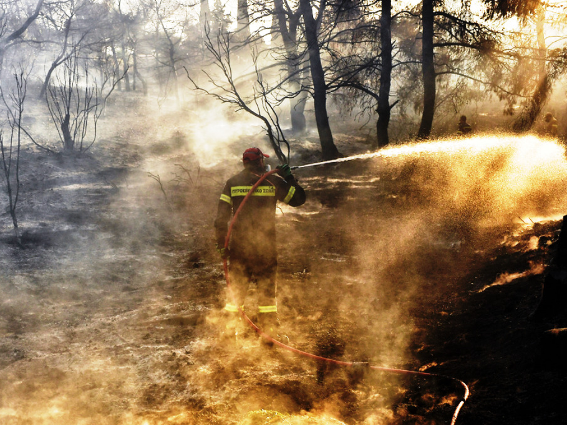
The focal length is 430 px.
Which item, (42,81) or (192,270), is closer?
(192,270)

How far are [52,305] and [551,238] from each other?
21.2 feet

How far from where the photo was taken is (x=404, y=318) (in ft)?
16.4

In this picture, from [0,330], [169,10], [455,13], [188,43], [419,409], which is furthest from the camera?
[188,43]

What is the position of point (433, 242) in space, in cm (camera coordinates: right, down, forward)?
(254, 51, 742)

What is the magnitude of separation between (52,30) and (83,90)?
446cm

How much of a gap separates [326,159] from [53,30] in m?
14.6

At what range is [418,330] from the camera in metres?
4.65

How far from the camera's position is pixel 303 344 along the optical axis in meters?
4.44

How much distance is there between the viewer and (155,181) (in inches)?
427

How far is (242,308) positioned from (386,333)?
61.9 inches

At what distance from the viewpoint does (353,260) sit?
7.02 metres

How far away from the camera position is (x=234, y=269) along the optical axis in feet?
15.7

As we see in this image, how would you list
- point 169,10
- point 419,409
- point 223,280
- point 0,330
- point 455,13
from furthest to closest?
point 169,10, point 455,13, point 223,280, point 0,330, point 419,409

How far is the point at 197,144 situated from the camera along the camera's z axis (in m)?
14.9

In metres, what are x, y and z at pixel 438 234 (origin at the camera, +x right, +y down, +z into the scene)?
(2.74, 0.39, 7.77)

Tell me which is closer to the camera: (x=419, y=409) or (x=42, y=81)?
(x=419, y=409)

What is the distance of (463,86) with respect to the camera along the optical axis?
1270 cm

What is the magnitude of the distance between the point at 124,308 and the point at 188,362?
5.34 ft

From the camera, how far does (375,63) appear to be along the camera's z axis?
1218 cm

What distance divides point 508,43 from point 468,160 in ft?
10.1

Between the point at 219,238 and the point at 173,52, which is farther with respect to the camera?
the point at 173,52

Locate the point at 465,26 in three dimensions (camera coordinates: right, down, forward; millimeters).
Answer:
(4785, -4896, 11565)
